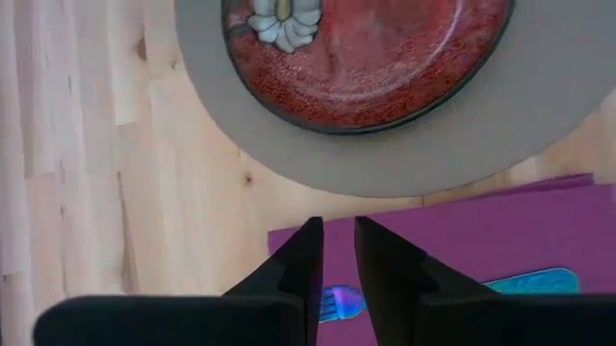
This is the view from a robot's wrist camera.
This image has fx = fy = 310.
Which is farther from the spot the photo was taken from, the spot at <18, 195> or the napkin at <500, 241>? spot at <18, 195>
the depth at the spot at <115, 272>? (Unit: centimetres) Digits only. 30.5
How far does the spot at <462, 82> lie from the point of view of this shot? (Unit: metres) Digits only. 0.205
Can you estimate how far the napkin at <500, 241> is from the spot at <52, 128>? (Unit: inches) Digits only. 17.2
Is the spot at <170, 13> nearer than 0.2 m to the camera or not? nope
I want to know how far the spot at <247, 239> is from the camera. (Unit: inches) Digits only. 10.6
